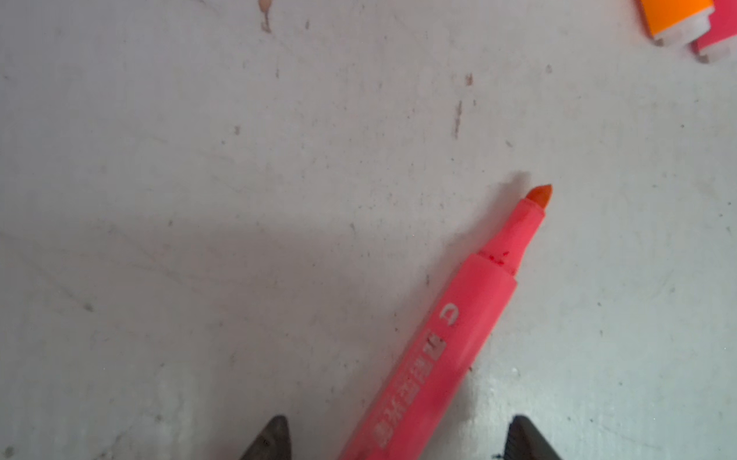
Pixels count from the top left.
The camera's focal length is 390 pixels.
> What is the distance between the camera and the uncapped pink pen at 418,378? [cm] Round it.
Around 9cm
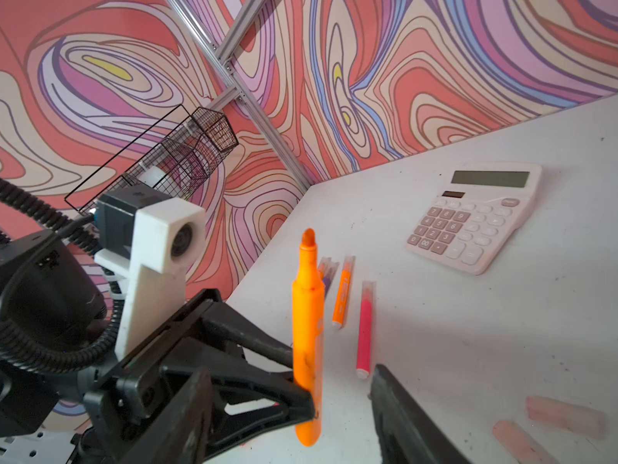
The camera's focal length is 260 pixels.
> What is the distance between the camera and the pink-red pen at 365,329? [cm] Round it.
Around 35cm
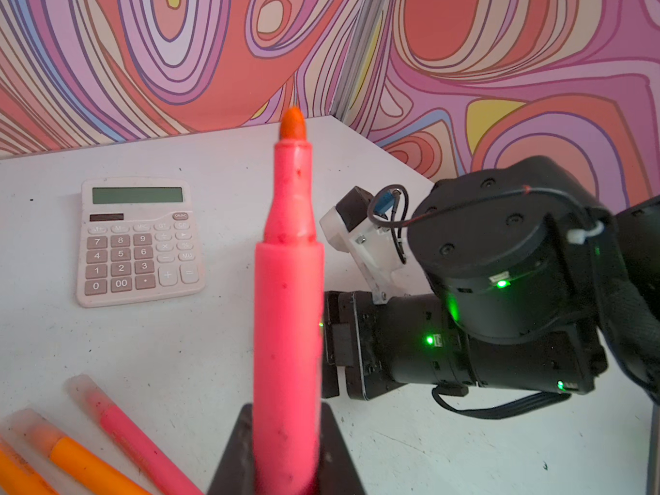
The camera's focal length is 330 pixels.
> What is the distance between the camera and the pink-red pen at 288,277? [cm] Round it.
Around 6cm
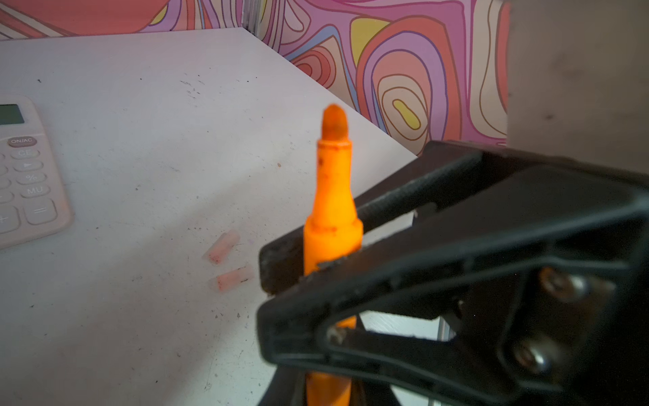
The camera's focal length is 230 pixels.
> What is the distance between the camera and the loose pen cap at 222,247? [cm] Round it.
Around 26cm
